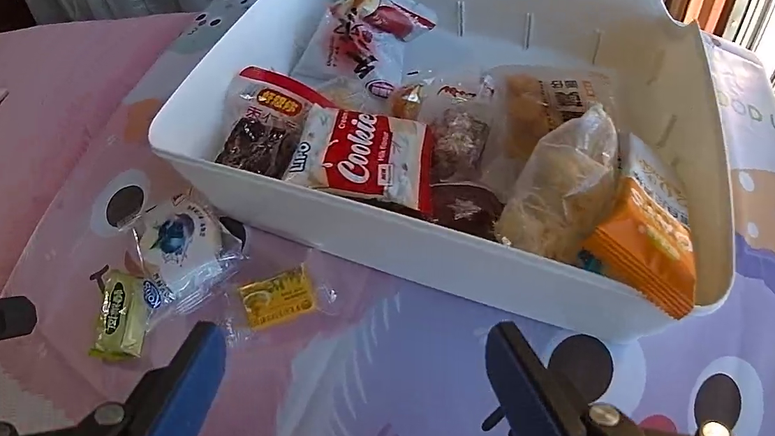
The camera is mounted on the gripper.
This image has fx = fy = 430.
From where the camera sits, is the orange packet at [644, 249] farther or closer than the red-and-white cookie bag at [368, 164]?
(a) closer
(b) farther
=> a
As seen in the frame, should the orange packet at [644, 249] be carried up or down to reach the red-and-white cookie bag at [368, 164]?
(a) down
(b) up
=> b
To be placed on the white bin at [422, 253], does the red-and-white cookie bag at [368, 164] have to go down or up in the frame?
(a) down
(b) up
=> a
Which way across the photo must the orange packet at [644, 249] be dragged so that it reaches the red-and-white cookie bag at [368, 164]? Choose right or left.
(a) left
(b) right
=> a
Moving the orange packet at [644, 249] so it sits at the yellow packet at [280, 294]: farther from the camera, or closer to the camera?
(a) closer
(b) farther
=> b
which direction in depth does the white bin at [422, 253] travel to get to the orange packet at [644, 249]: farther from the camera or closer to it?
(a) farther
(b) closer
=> b
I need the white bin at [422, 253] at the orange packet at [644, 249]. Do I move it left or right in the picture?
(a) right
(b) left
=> a
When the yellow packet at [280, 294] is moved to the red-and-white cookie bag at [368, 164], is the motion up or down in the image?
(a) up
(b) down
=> a
